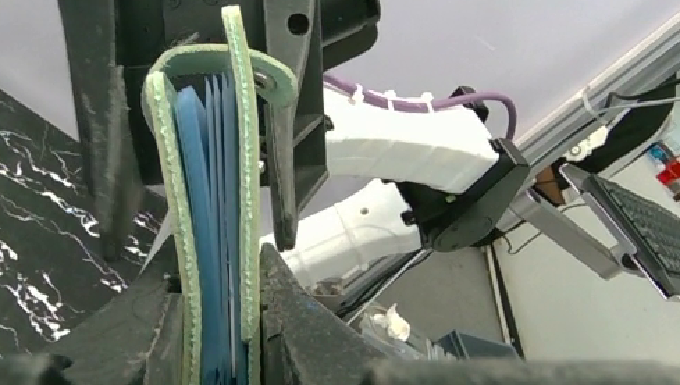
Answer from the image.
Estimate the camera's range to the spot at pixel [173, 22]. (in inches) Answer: around 8.7 in
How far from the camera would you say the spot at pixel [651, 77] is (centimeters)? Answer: around 71.3 cm
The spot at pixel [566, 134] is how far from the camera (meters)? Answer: around 0.754 m
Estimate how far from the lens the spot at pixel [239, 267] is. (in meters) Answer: around 0.101 m
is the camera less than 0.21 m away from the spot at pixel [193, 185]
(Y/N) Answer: Y
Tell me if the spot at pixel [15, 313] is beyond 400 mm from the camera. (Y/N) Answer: Y
